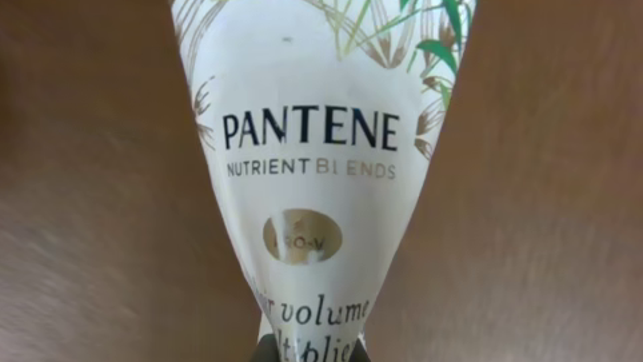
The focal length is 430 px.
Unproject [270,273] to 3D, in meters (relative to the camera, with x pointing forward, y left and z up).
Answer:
(0.075, 0.009, -0.016)

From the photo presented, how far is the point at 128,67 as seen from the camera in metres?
0.149

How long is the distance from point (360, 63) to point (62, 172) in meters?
0.127

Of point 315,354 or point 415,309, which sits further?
point 415,309

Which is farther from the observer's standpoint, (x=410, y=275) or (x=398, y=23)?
(x=410, y=275)

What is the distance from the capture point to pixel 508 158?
0.486 ft

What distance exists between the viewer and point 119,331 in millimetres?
155

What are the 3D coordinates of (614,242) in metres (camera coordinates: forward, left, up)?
(0.149, -0.100, -0.021)

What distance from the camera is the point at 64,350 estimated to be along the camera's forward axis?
15.6 centimetres

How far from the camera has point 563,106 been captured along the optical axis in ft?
0.481

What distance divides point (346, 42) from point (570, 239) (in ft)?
0.389

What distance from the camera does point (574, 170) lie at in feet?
0.485

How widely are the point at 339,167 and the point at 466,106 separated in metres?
0.090

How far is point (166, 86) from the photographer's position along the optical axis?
0.489 feet

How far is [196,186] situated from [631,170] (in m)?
0.148

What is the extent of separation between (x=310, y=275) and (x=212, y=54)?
4.4 centimetres

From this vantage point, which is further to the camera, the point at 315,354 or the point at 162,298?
the point at 162,298

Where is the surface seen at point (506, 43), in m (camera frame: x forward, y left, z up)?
(0.146, -0.061, 0.045)

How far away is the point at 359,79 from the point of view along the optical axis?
0.075 m

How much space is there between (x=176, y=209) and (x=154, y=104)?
0.037 m

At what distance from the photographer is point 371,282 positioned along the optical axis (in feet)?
0.250
